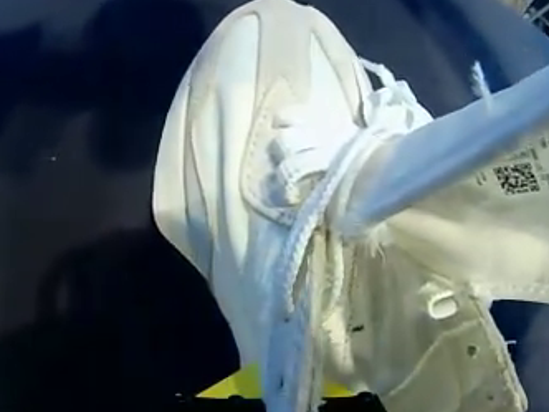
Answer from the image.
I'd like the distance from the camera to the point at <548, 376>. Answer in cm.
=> 26.4 cm
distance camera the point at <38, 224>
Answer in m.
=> 0.182 m
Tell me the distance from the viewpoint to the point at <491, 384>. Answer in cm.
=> 8.0 cm
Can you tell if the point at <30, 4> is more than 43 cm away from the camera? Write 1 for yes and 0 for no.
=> 0
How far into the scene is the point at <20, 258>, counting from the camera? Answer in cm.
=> 17.4 cm
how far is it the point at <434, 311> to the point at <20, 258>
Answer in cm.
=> 22.1 cm
